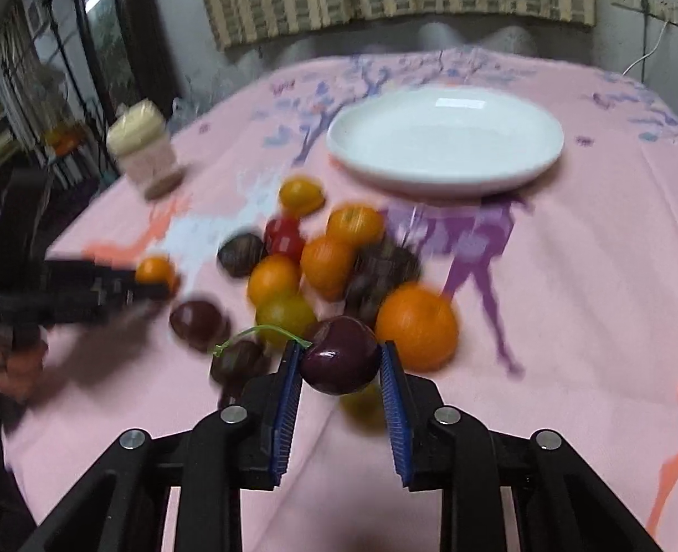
Question: How far off is the surface at (431, 308) from whoever took this picture? Reply in plain English.
Answer: The depth is 16.8 centimeters.

Question: Kindly provide the distance between the surface at (312, 48) and the surface at (331, 364). Reply in plain English.
Answer: About 135.0 centimeters.

Question: Quick sanity check: the surface at (331, 364) more than 20 centimeters out from the camera? Reply YES or NO.
Answer: NO

Question: Looking at this photo, what's the depth of the surface at (50, 263)? Reply in plain English.
Answer: 20.4 centimeters or so.

